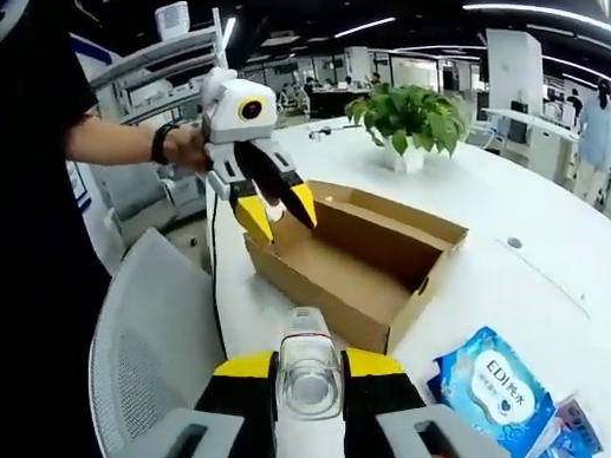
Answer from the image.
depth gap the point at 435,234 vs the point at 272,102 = 8.2 inches
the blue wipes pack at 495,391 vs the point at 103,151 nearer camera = The blue wipes pack at 495,391
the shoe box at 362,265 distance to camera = 17.1 inches
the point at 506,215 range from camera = 19.0 inches
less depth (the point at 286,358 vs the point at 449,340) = The point at 286,358
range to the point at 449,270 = 15.1 inches
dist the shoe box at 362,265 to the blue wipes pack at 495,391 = 12.1 inches
